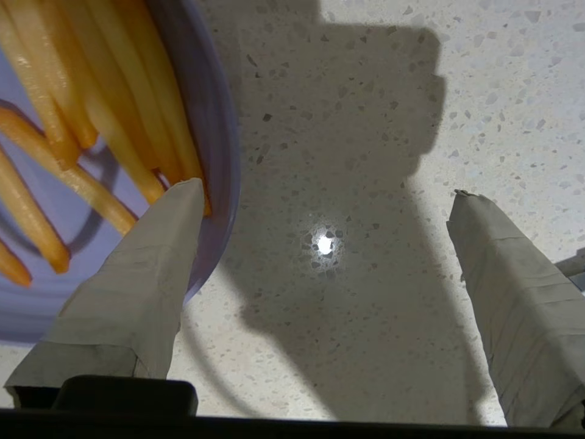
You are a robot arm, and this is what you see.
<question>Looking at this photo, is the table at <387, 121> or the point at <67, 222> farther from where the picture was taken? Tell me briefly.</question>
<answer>The point at <67, 222>, I'd say.</answer>
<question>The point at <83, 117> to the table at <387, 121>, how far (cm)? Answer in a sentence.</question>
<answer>It's about 11.5 cm.</answer>
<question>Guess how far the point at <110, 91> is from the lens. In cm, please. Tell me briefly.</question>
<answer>13.7 cm from the camera.</answer>
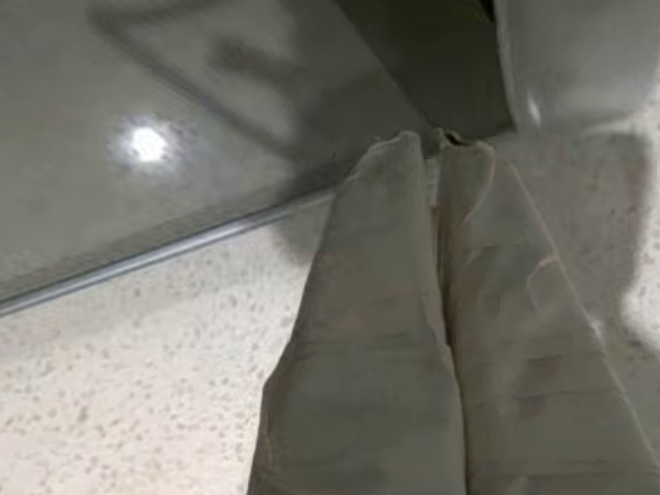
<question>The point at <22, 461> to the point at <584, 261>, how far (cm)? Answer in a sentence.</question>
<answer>It's about 25.0 cm.</answer>
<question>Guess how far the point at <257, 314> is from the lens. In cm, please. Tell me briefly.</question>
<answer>37.8 cm from the camera.</answer>
